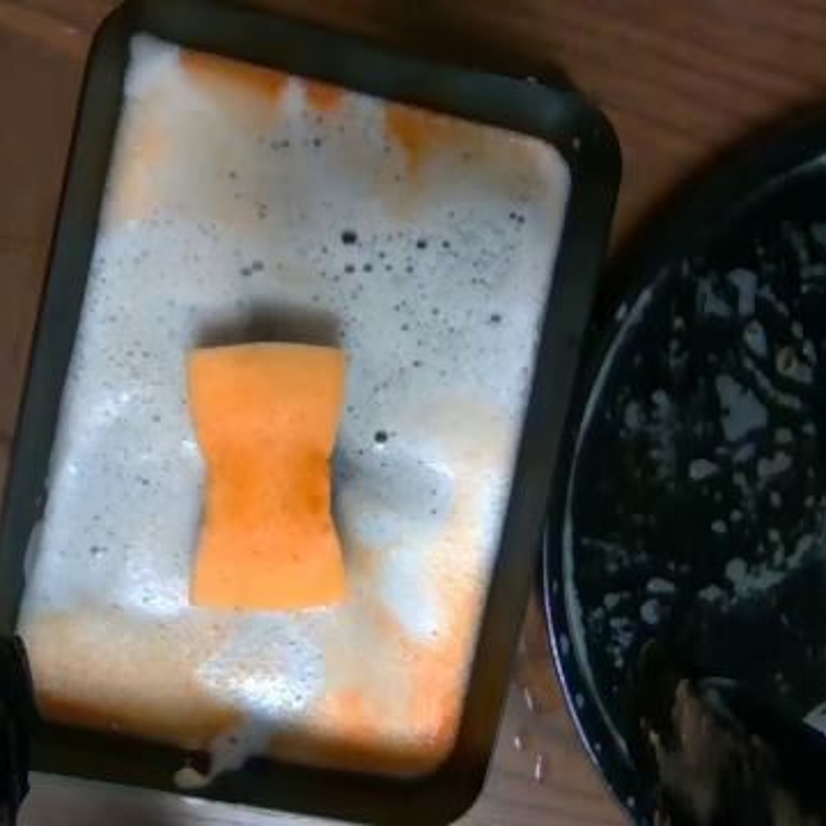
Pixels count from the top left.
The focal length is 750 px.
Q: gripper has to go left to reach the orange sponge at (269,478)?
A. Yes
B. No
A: A
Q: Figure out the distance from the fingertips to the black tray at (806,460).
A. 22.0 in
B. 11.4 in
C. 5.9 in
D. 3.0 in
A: B
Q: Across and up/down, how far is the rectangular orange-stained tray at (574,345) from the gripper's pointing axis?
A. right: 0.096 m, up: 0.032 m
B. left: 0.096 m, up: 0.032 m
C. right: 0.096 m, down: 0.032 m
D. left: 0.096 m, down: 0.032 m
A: C
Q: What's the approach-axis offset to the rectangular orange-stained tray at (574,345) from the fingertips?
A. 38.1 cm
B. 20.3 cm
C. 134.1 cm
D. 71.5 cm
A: B
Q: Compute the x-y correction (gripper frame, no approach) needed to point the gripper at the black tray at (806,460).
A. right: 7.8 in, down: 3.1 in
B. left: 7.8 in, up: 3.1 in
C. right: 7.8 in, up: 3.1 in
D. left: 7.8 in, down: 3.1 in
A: A
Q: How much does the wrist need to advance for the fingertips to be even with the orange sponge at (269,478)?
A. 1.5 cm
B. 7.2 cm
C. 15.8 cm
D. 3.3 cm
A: C
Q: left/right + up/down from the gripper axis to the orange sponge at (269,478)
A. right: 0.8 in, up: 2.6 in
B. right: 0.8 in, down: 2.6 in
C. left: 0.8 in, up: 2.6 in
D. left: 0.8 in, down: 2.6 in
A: D
